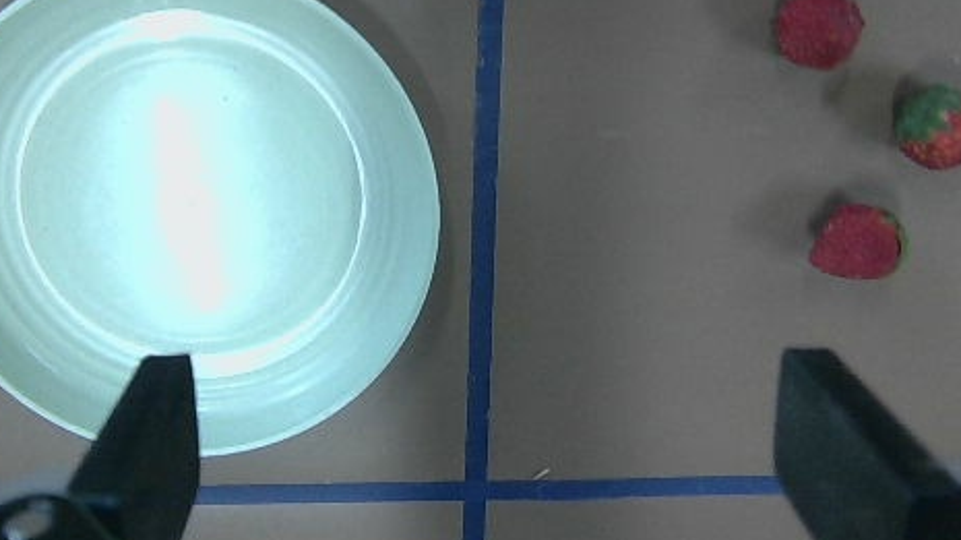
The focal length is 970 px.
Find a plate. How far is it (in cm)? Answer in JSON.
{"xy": [172, 160], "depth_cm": 37.7}
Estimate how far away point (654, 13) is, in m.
0.376
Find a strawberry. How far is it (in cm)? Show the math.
Location: (939, 121)
Edges: (941, 85), (941, 168)
Size in the image = 168 - 85 = 83 px
True size ≈ 3.2 cm
Depth = focal length · true size / size in the image = 970 · 3.2 / 83 = 37.4 cm
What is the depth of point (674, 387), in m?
0.420
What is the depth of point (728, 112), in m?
0.388
